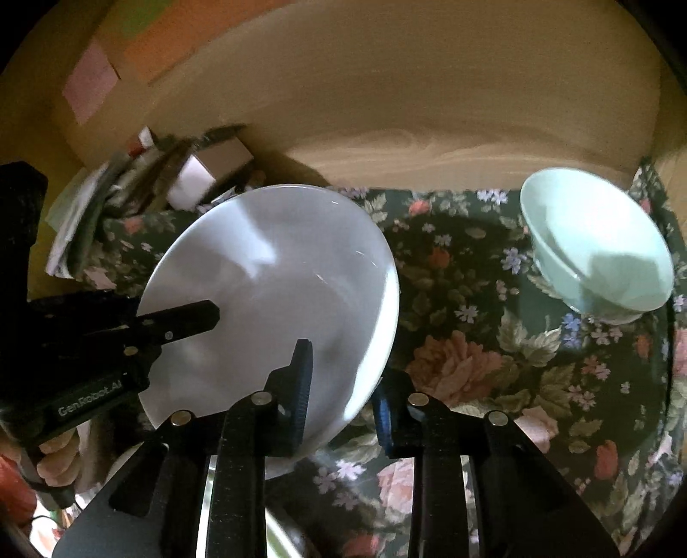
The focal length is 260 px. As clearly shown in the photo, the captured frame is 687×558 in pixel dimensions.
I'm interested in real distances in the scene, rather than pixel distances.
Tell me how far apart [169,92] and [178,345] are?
0.260 metres

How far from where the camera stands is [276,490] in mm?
125

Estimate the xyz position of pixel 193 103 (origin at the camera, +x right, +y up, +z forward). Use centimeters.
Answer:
(-15.0, 19.0, 19.9)

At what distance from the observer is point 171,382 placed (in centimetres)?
12.4

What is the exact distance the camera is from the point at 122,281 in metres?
0.245

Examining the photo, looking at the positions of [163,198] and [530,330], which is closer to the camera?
[530,330]

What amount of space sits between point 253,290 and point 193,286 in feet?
0.136

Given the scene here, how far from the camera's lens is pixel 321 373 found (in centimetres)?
13.6

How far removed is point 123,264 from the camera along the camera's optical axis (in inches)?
8.72

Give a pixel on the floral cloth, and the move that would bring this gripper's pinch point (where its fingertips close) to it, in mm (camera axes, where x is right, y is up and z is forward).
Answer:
(472, 344), offset (84, 0, 18)

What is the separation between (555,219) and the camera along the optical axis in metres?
0.163

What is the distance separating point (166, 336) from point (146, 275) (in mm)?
186

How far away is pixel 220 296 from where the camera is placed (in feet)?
0.542

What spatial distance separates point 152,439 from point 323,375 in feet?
0.308

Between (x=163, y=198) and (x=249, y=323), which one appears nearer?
(x=249, y=323)

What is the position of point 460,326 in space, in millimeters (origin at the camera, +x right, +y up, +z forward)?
(79, -27, 156)

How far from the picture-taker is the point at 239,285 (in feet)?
0.553

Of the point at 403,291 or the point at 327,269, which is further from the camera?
the point at 403,291
